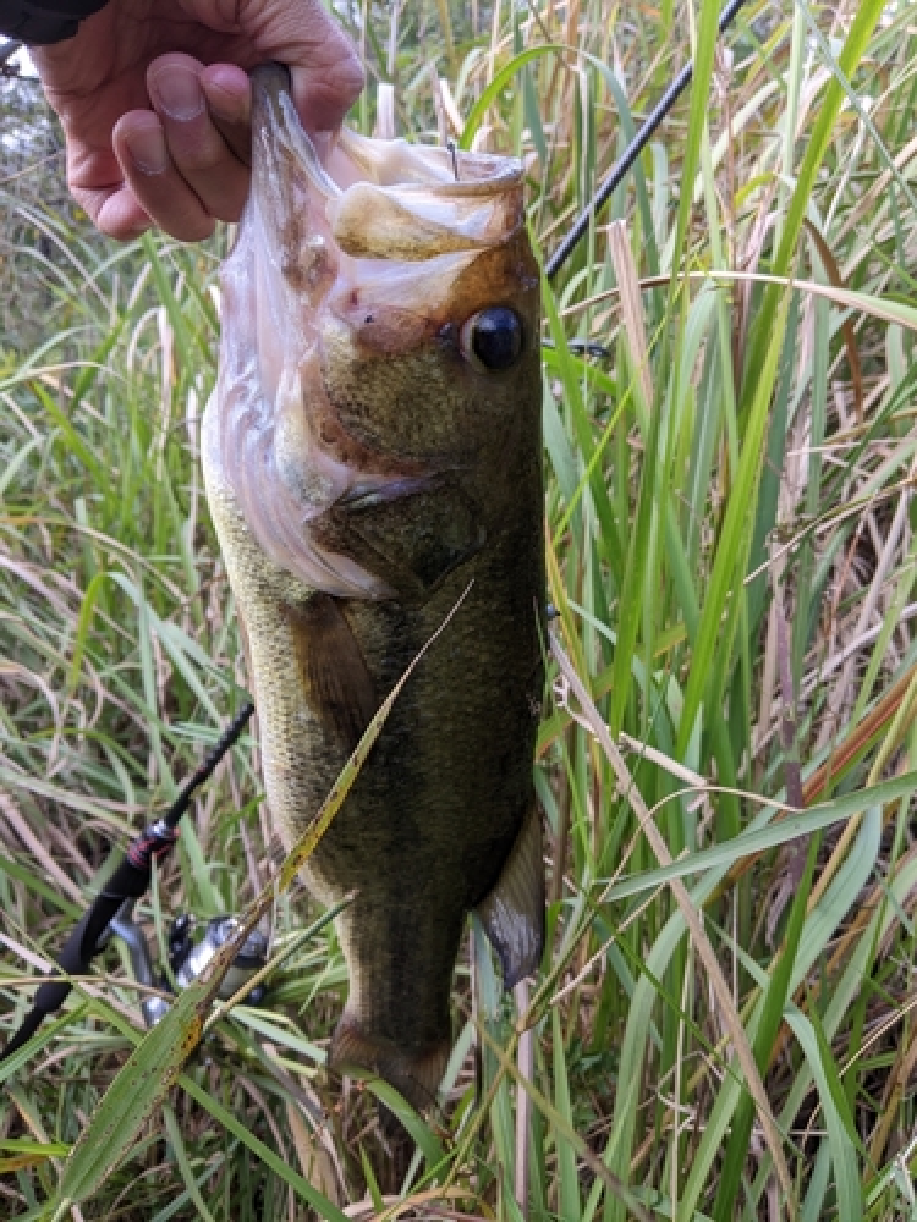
Input: Depth to the fishing reel, please. Measure in millimeters.
Output: 856 millimetres.
Input: Using depth, how far is the largemouth bass at pixel (387, 551) from the fishing reel at pixel (191, 956)? Measure in millimeters.
Output: 274 millimetres.
Input: Report the depth value at the largemouth bass. Measure in millimeters.
Output: 710 millimetres.
Input: Who's closer to the camera, pixel (754, 917) or pixel (321, 384)?
Output: Pixel (321, 384).
Input: Guess how far pixel (294, 509) is from the lens. Measure in millimeters.
Output: 704 millimetres.
Input: Estimate the distance between the camera and pixel (448, 272). Measure in millimeters.
Output: 675 millimetres.
Input: How distant is pixel (321, 384) from pixel (448, 272)? Measure in millimeters.
Output: 72 millimetres.
